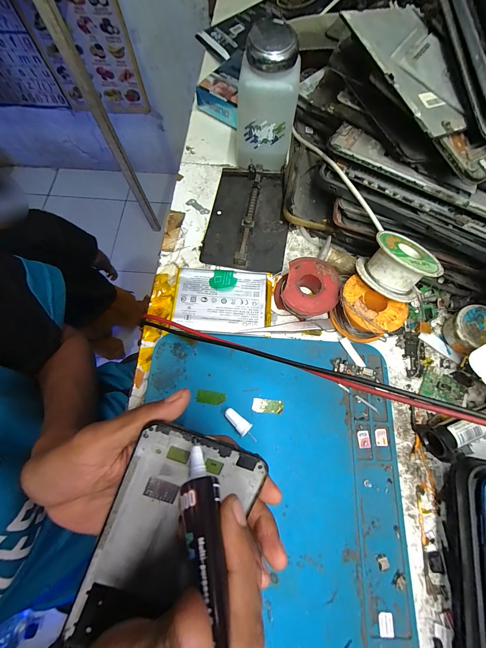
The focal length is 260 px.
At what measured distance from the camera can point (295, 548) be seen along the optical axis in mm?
184

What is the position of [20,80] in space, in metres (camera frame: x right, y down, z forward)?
(-0.988, -1.083, 1.169)

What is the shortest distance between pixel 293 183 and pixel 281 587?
0.316m

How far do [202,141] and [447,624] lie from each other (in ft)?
1.528

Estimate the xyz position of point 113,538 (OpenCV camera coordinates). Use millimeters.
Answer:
(-72, 120, 147)

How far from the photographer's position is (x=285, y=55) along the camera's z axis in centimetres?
20.2

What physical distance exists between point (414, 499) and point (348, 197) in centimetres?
24.3

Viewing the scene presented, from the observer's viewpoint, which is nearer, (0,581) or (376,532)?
(376,532)

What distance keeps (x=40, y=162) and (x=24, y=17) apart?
702 mm

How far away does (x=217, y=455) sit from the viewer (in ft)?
0.468

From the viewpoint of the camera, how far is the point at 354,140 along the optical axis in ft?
0.741

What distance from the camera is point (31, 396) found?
0.916 feet

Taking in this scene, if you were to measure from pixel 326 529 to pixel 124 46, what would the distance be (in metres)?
1.552

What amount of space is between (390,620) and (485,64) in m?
0.372

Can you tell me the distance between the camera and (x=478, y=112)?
179 millimetres

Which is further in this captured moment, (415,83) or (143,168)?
(143,168)

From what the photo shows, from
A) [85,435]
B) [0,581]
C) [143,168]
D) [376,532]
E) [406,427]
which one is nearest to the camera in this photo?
[85,435]

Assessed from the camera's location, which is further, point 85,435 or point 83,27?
point 83,27

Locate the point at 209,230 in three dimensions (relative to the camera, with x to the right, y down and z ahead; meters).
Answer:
(-0.034, -0.094, 0.262)

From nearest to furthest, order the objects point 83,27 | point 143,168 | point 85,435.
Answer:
point 85,435, point 83,27, point 143,168

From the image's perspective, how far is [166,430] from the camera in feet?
0.456

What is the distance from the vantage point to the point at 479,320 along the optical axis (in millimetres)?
216

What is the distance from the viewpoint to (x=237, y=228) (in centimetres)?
26.2
